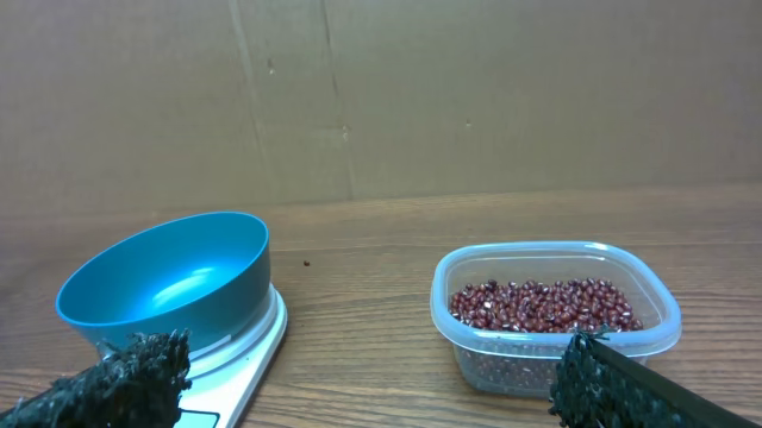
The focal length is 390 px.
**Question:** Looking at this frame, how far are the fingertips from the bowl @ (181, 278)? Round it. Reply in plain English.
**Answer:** Distance from the claw tips to the bowl @ (181, 278) is estimated at 37 cm.

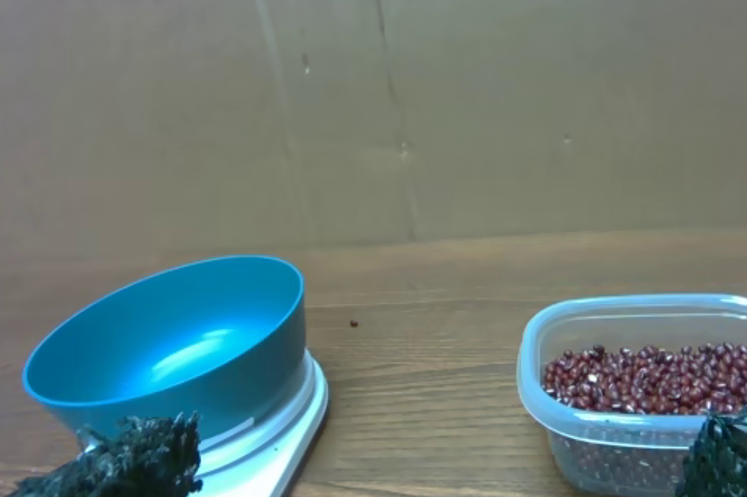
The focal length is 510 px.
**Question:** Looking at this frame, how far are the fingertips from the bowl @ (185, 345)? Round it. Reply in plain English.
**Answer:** Distance from the claw tips to the bowl @ (185, 345) is estimated at 37 cm.

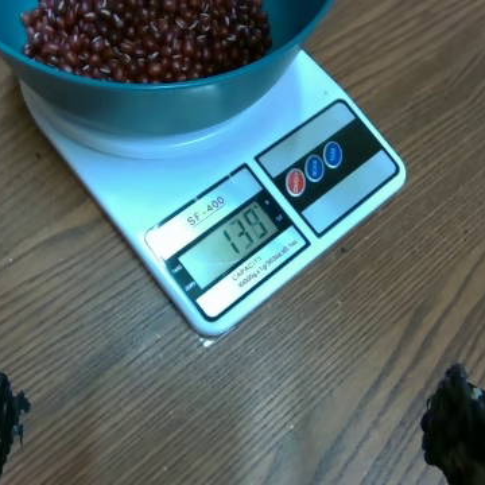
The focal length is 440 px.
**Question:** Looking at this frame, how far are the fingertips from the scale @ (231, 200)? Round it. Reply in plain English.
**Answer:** Distance from the claw tips to the scale @ (231, 200) is estimated at 15 cm.

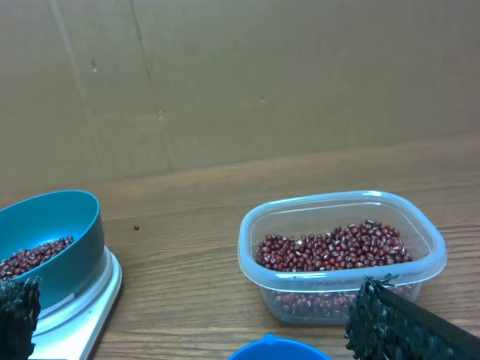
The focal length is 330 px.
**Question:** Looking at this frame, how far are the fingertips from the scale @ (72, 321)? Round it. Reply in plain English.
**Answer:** Distance from the claw tips to the scale @ (72, 321) is estimated at 27 cm.

